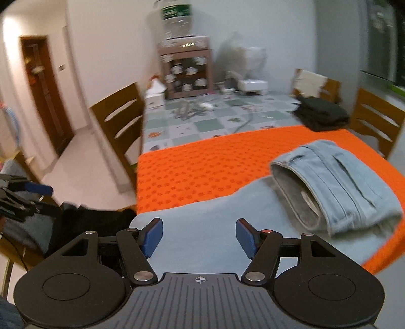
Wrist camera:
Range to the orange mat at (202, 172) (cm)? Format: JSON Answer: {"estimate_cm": 46.0}
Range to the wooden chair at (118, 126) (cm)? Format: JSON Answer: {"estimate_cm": 95.7}
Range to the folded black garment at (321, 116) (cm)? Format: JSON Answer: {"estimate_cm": 54.3}
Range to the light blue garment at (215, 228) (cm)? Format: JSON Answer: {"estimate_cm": 29.9}
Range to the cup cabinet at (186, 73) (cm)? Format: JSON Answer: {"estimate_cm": 89.8}
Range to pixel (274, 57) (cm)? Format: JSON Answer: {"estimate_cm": 113.0}
